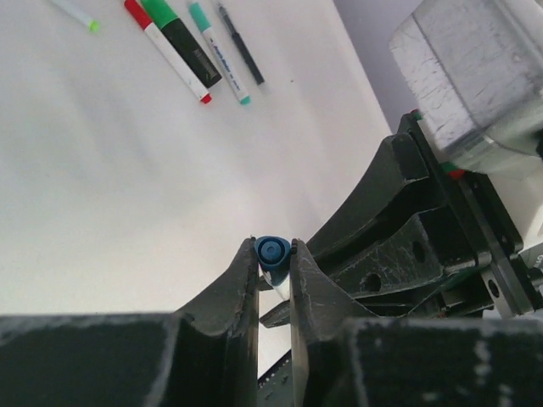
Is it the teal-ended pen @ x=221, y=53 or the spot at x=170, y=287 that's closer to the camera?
The spot at x=170, y=287.
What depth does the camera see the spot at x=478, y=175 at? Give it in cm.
12.3cm.
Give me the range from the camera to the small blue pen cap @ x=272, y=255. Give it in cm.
13.0cm.
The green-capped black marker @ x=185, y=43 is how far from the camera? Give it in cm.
37.0cm.
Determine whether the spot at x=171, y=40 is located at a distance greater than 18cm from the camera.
Yep.
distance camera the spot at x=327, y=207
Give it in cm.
45.7cm.
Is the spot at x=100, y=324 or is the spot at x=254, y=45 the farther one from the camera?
The spot at x=254, y=45.
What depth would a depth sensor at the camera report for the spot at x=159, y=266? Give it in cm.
31.9cm.
